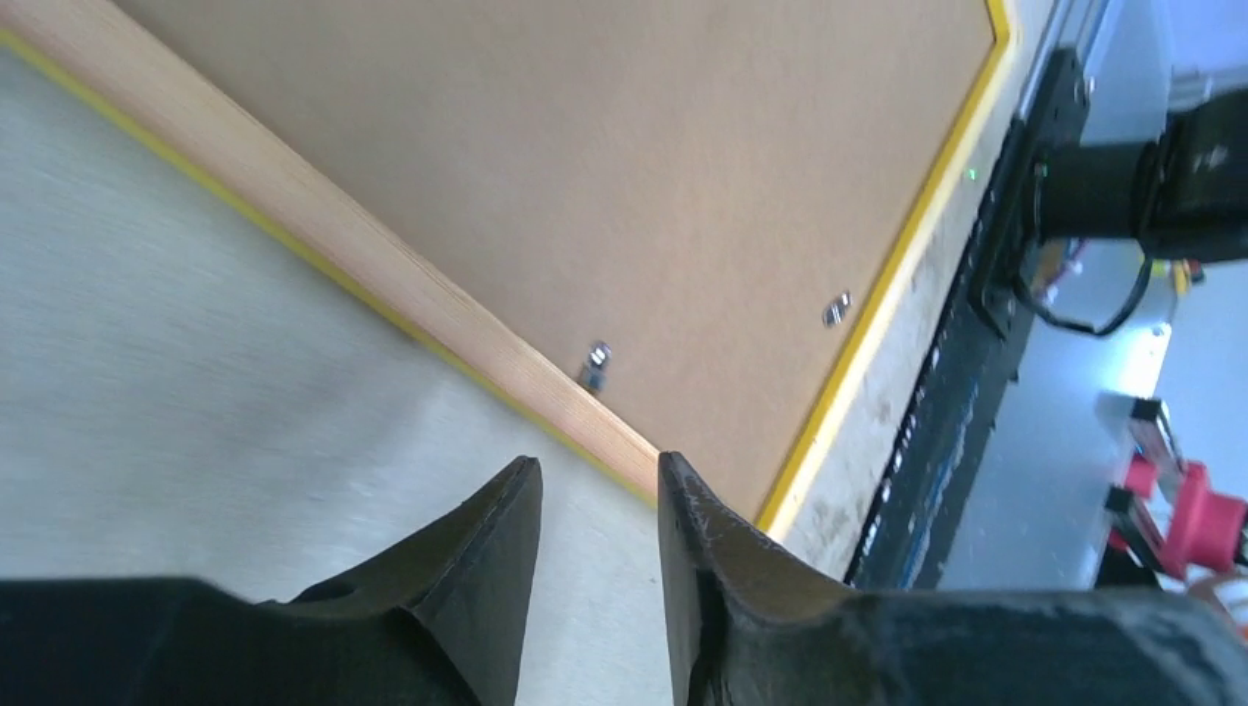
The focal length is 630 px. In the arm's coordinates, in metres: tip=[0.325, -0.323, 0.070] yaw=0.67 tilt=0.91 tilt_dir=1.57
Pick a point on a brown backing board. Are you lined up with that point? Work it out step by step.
Brown backing board: at (648, 162)
Spot straight below the gripper: (487, 416)
Gap right in the picture ~ 0.061 m
Gap up in the picture ~ 0.080 m
Picture right, in the arm's axes = (cos(yaw), sin(yaw)) = (cos(0.67), sin(0.67)) = (0.784, 0.621)
Picture up, in the arm's axes = (-sin(yaw), cos(yaw)) = (-0.621, 0.784)
Move = gap right * picture right + gap up * picture up = 0.061 * (0.784, 0.621) + 0.080 * (-0.621, 0.784) = (-0.002, 0.101) m
New position = tip + move = (0.325, -0.323) + (-0.002, 0.101) = (0.323, -0.222) m
Distance to move = sqrt((-0.002)**2 + 0.101**2) = 0.101 m
Lined up (within 0.02 m)? 0.101 >= 0.02, so no
